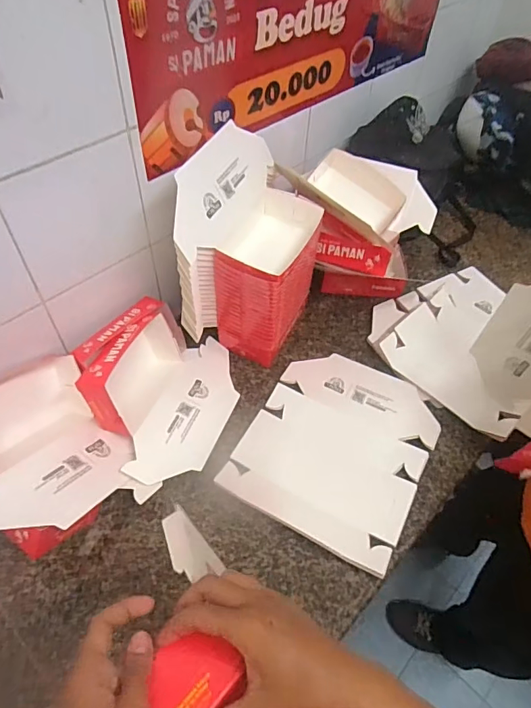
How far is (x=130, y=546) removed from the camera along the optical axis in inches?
27.37

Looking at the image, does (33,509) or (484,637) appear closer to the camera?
(33,509)

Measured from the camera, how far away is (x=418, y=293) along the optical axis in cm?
102.3

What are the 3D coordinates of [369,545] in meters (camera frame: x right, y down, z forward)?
(0.157, 0.288, 0.702)

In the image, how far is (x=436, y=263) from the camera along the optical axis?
3.680 feet

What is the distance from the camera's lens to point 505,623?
1332 mm

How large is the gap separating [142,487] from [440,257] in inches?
33.88

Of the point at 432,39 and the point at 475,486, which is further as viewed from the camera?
the point at 475,486

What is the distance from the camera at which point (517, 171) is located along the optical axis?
3.925 ft

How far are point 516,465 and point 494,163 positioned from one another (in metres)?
0.875

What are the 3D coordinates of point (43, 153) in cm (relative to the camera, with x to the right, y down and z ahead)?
(-27.8, -25.2, 58.5)

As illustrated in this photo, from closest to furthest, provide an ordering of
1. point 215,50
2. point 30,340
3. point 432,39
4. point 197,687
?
point 197,687, point 215,50, point 30,340, point 432,39

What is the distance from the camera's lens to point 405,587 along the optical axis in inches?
58.64

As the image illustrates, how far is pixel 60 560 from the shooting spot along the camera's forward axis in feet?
2.219

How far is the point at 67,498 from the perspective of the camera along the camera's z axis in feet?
2.132

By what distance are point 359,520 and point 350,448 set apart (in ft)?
0.414

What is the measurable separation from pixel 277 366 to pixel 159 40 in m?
0.548

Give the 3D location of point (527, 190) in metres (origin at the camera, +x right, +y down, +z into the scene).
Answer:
(0.669, -0.419, 1.192)

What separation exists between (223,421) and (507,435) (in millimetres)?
476

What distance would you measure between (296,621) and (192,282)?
1.658 feet

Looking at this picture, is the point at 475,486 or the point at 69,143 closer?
the point at 69,143

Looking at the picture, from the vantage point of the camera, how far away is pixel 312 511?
0.741 m

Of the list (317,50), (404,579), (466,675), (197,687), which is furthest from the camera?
(404,579)
